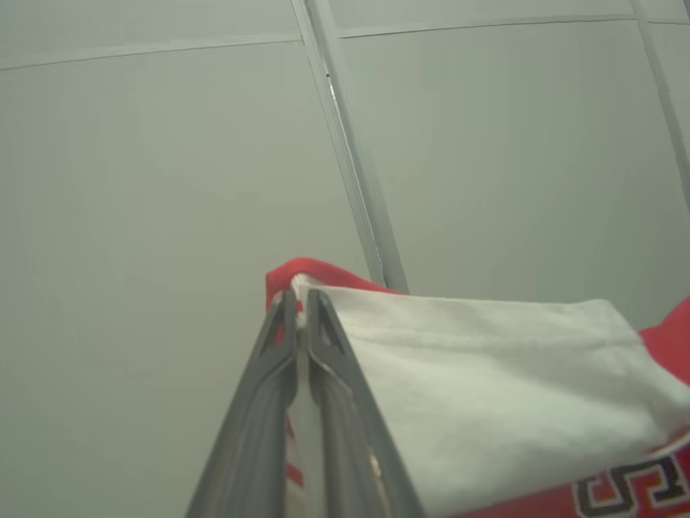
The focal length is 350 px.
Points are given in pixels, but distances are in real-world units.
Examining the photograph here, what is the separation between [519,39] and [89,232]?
3.418 feet

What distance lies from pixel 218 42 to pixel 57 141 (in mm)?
344

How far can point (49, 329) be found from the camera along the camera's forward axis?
470 millimetres

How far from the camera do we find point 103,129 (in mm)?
545

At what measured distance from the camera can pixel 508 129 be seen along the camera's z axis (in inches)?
34.22

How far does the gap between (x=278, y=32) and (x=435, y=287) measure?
60.8cm

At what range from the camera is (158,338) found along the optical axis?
533mm

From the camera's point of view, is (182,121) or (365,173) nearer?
(182,121)

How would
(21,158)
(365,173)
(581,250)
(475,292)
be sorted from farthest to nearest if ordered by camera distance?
(581,250) > (475,292) > (365,173) > (21,158)

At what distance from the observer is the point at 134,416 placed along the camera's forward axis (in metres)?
0.50

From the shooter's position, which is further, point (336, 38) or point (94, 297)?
point (336, 38)

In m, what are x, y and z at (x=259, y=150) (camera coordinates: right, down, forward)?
(-0.159, -0.201, 0.647)

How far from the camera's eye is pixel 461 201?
80.1cm

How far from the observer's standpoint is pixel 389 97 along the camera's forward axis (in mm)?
759

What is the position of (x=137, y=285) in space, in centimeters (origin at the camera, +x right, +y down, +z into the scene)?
(-33.4, 4.2, 53.1)

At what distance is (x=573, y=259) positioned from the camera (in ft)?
2.99

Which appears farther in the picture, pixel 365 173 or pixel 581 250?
pixel 581 250

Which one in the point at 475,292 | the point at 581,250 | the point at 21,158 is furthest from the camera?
the point at 581,250

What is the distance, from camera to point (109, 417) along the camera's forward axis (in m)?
0.49

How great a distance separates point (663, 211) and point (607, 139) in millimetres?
285

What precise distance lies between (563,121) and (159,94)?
93.4 cm

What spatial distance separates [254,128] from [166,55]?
0.654ft

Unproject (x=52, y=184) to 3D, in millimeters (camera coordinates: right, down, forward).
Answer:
(-458, -118, 501)
